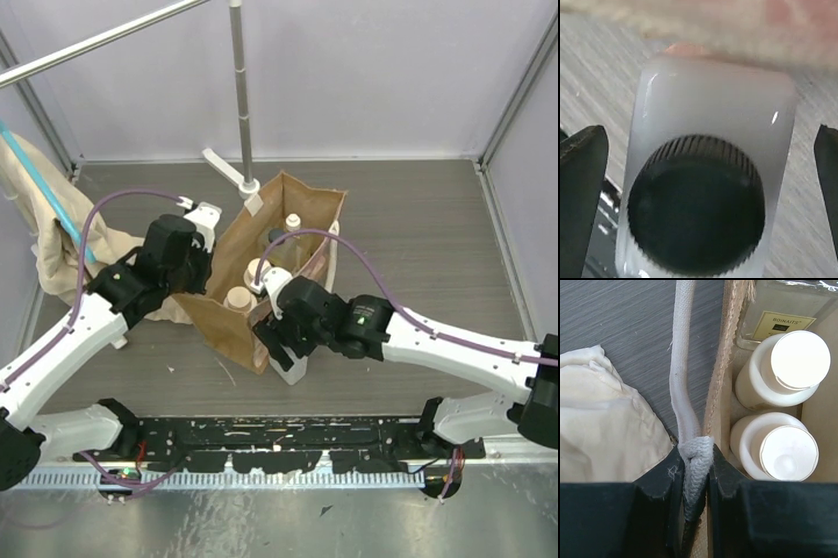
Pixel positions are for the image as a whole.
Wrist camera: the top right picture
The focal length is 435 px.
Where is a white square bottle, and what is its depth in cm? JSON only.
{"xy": [706, 135], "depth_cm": 11.4}
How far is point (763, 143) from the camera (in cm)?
11.6
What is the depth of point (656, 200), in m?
0.104
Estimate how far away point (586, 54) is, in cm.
28.5
